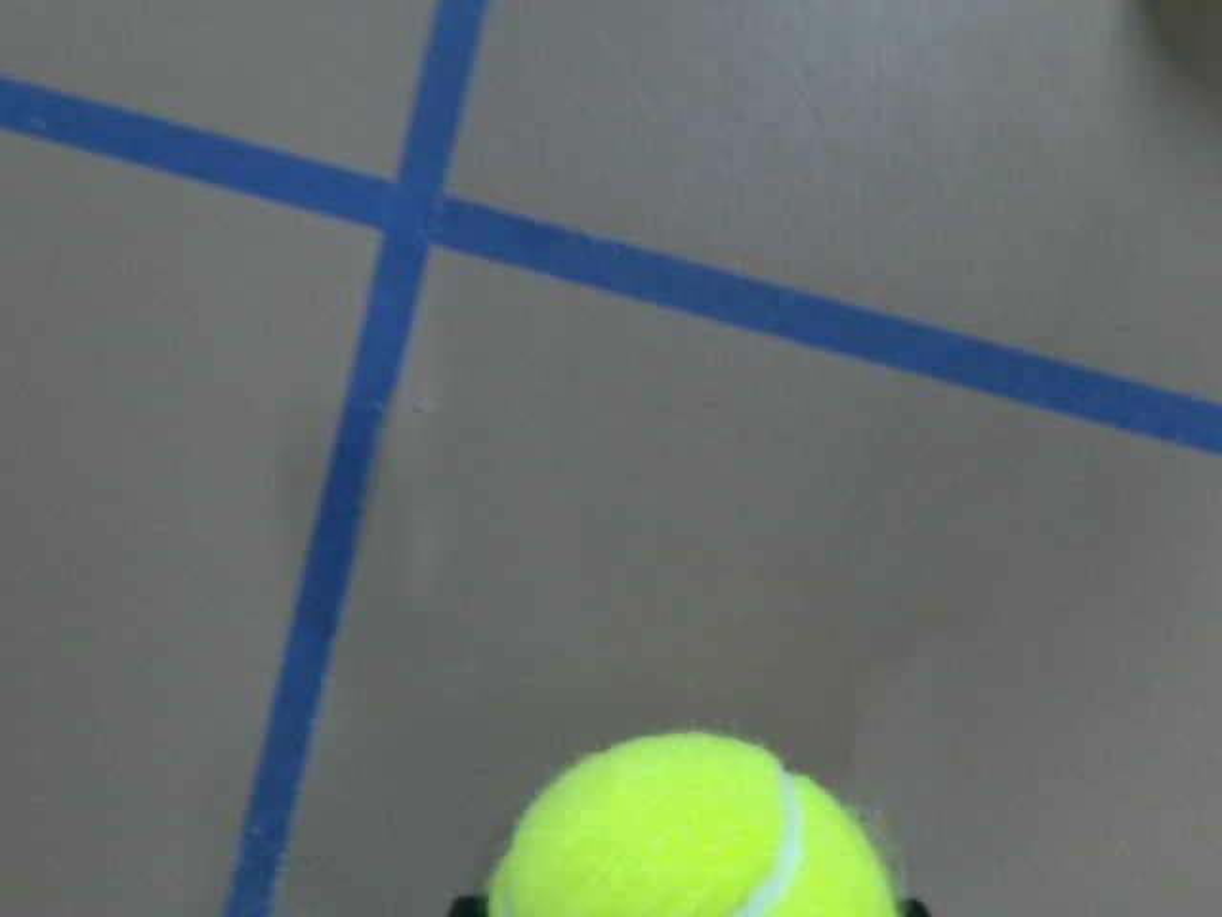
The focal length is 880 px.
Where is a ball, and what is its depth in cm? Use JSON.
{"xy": [680, 822], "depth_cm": 13.3}
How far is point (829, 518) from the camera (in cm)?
18.3
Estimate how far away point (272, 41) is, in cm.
17.9
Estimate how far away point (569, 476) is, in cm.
18.4
